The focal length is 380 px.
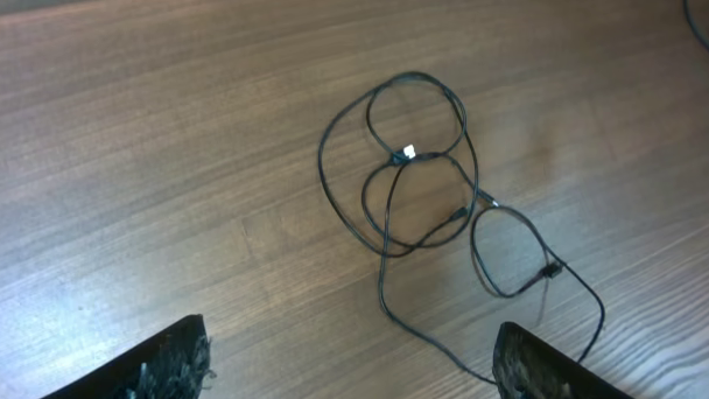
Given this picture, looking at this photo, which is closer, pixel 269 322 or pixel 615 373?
pixel 269 322

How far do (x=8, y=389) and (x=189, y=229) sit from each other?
18.8 cm

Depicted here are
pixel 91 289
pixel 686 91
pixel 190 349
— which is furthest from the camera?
pixel 686 91

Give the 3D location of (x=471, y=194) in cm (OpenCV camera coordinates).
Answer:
(13.7, -0.6, 44.1)

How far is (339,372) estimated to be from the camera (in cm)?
36.4

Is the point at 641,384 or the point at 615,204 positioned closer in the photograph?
the point at 641,384

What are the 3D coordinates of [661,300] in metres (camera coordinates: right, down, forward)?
(0.379, 0.125, 0.459)

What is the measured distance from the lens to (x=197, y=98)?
15.84 inches

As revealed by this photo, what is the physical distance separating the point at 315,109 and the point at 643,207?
440 millimetres

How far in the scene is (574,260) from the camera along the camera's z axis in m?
0.447

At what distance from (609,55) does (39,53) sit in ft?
2.323

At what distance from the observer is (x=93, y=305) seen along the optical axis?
1.103 ft

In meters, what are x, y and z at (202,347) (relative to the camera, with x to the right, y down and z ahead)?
(-0.038, 0.037, 0.094)

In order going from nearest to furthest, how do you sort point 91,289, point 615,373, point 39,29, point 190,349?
point 190,349
point 91,289
point 39,29
point 615,373

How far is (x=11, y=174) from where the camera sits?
0.349 metres

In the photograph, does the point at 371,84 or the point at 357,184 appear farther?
the point at 371,84

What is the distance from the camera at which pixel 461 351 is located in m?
0.393

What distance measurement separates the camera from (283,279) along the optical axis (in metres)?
0.375

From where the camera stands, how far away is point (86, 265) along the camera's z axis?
343 millimetres

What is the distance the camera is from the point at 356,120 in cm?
43.4

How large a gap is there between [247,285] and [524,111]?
0.396 meters

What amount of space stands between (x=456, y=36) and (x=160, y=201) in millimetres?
406

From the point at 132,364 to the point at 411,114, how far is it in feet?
1.375
